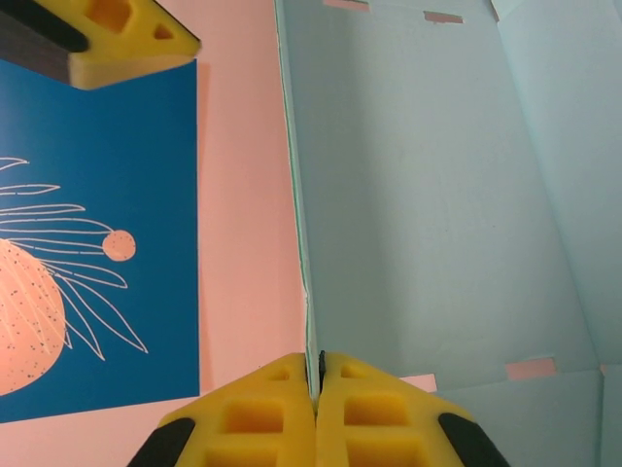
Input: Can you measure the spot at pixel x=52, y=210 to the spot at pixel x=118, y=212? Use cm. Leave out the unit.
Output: 6.6
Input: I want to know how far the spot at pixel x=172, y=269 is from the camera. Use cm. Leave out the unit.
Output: 46.1
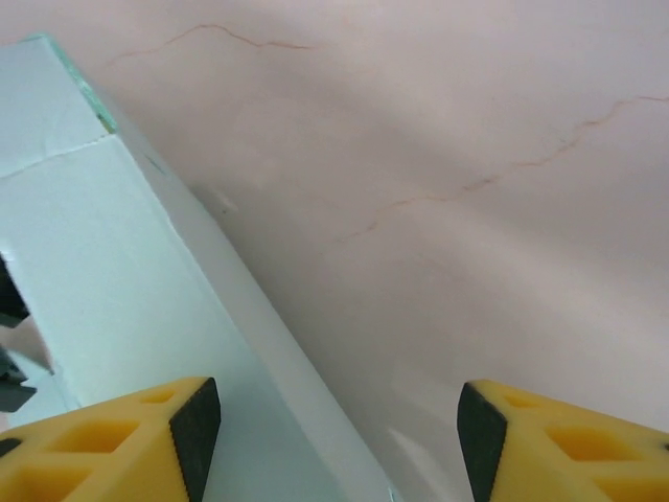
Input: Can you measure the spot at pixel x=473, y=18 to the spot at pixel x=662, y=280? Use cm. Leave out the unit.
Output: 16.4
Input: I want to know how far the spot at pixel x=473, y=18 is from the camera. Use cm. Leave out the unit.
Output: 21.8
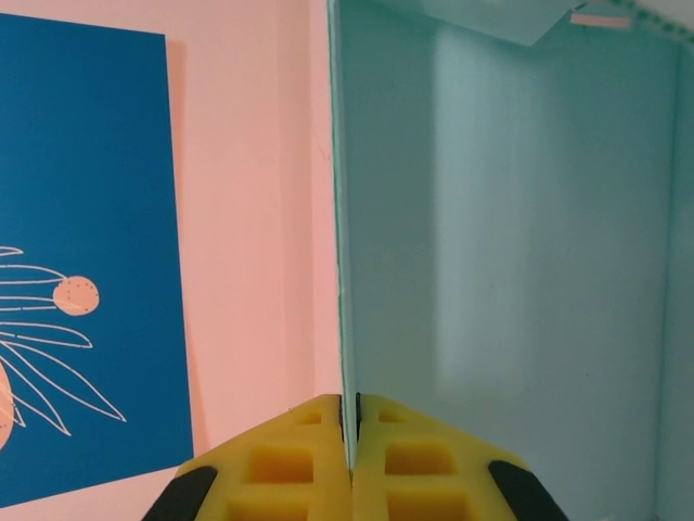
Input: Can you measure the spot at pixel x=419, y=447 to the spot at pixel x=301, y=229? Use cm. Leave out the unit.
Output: 37.9
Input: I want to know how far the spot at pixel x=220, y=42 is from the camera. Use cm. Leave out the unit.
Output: 38.7
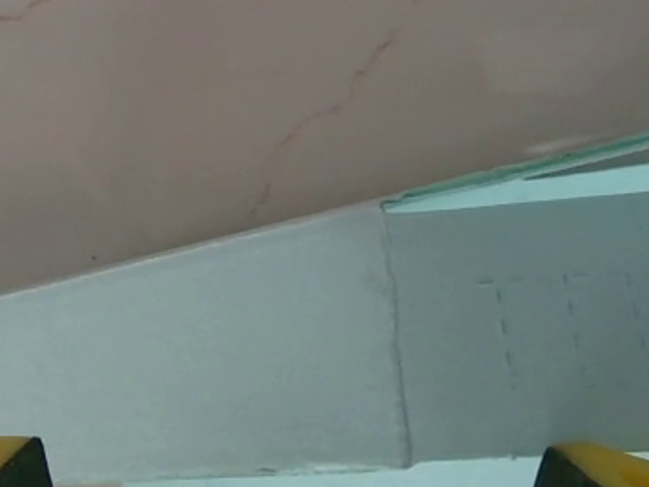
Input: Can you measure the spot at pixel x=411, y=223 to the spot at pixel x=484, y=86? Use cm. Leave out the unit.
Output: 10.7
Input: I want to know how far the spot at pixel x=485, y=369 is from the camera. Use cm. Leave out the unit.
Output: 10.3
